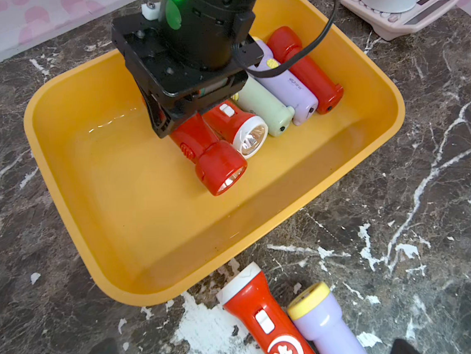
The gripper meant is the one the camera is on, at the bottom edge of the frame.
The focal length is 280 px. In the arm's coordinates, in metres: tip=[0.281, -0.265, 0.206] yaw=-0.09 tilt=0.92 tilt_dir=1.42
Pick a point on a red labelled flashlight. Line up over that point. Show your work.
Red labelled flashlight: pixel (273, 335)
Spot straight below the gripper: (240, 341)
Gap right in the image ≈ 0.028 m
Gap up in the image ≈ 0.005 m
Image right, in the arm's axes = (cos(yaw), sin(yaw)) = (cos(-0.09), sin(-0.09)) = (0.996, -0.090)
Image up, in the arm's axes = (-sin(yaw), cos(yaw)) = (0.090, 0.996)
Move = gap right * image right + gap up * image up = 0.028 * (0.996, -0.090) + 0.005 * (0.090, 0.996) = (0.028, 0.002) m
Target = tip + move = (0.281, -0.265) + (0.028, 0.002) = (0.309, -0.263) m
Length of the move = sqrt(0.028^2 + 0.002^2) = 0.028 m
Lined up to begin with (within 0.02 m)? 0.028 >= 0.02, so no
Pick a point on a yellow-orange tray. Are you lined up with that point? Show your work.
Yellow-orange tray: pixel (130, 203)
Spot straight below the gripper: (240, 341)
Gap right in the image ≈ -0.126 m
Gap up in the image ≈ 0.129 m
Image right, in the arm's axes = (cos(yaw), sin(yaw)) = (cos(-0.09), sin(-0.09)) = (0.996, -0.090)
Image up, in the arm's axes = (-sin(yaw), cos(yaw)) = (0.090, 0.996)
Move = gap right * image right + gap up * image up = -0.126 * (0.996, -0.090) + 0.129 * (0.090, 0.996) = (-0.114, 0.140) m
Target = tip + move = (0.281, -0.265) + (-0.114, 0.140) = (0.167, -0.125) m
Length of the move = sqrt((-0.114)^2 + 0.140^2) = 0.181 m
Lined up (within 0.02 m)? 0.181 >= 0.02, so no
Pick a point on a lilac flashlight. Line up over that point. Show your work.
Lilac flashlight: pixel (346, 352)
Spot straight below the gripper: (240, 341)
Gap right in the image ≈ 0.092 m
Gap up in the image ≈ -0.008 m
Image right, in the arm's axes = (cos(yaw), sin(yaw)) = (cos(-0.09), sin(-0.09)) = (0.996, -0.090)
Image up, in the arm's axes = (-sin(yaw), cos(yaw)) = (0.090, 0.996)
Move = gap right * image right + gap up * image up = 0.092 * (0.996, -0.090) + (-0.008) * (0.090, 0.996) = (0.091, -0.016) m
Target = tip + move = (0.281, -0.265) + (0.091, -0.016) = (0.372, -0.281) m
Length of the move = sqrt(0.091^2 + (-0.016)^2) = 0.092 m
Lined up to begin with (within 0.02 m)? 0.092 >= 0.02, so no
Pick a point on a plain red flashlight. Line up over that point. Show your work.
Plain red flashlight: pixel (213, 162)
Spot straight below the gripper: (240, 341)
Gap right in the image ≈ -0.031 m
Gap up in the image ≈ 0.143 m
Image right, in the arm's axes = (cos(yaw), sin(yaw)) = (cos(-0.09), sin(-0.09)) = (0.996, -0.090)
Image up, in the arm's axes = (-sin(yaw), cos(yaw)) = (0.090, 0.996)
Move = gap right * image right + gap up * image up = -0.031 * (0.996, -0.090) + 0.143 * (0.090, 0.996) = (-0.018, 0.145) m
Target = tip + move = (0.281, -0.265) + (-0.018, 0.145) = (0.263, -0.120) m
Length of the move = sqrt((-0.018)^2 + 0.145^2) = 0.146 m
Lined up to begin with (within 0.02 m)? 0.146 >= 0.02, so no
